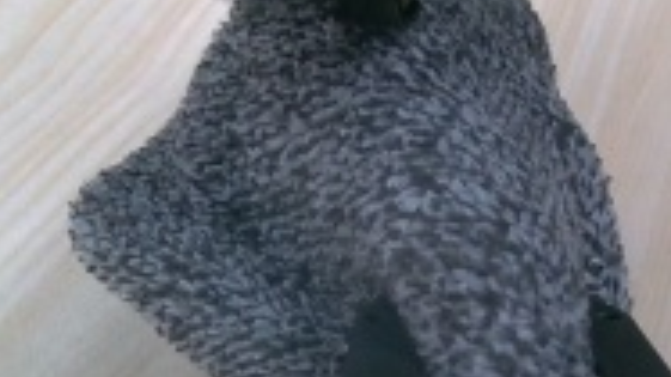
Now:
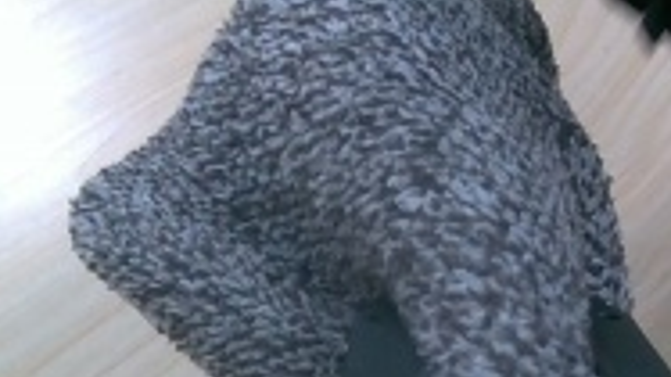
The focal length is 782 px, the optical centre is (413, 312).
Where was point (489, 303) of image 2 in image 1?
moved
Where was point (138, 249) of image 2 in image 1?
moved
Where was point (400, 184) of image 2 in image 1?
moved
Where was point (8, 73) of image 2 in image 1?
out of view
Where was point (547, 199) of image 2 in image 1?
moved
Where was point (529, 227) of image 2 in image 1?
moved
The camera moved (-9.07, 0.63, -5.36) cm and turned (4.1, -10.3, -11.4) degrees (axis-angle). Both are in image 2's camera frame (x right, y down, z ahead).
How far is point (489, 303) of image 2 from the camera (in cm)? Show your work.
Match in image 1: it moved, so can't triangulate
Depth: about 8.4 cm
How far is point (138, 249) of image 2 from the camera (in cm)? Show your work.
Match in image 1: it moved, so can't triangulate
Depth: about 10.4 cm
